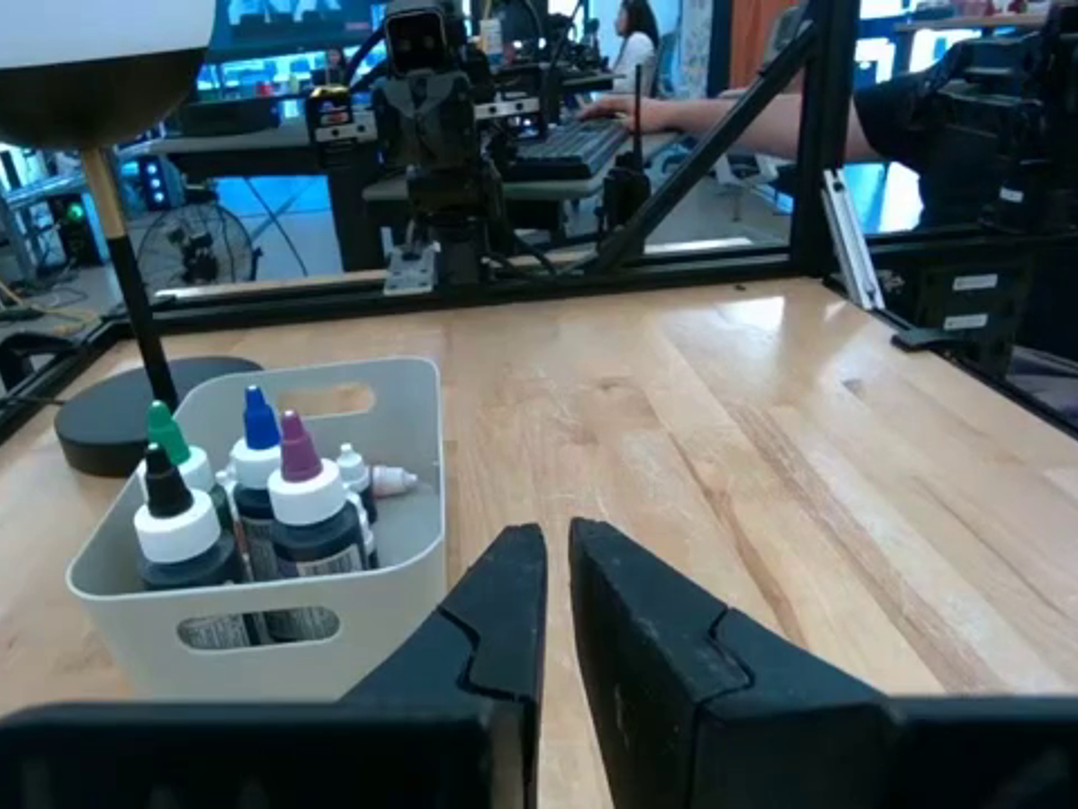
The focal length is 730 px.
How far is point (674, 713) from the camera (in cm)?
6.3
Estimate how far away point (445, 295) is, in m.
0.751
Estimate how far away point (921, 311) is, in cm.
77.2
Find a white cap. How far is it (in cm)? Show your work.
Position in the image: (174, 538)
Opposite edges: (140, 540), (215, 517)
Size in the image = sqrt((215 - 140)^2 + (540 - 517)^2) = 78 px
True size ≈ 2.6 cm
Distance from the camera = focal length * true size / size in the image = 730 * 2.6 / 78 = 24.3 cm
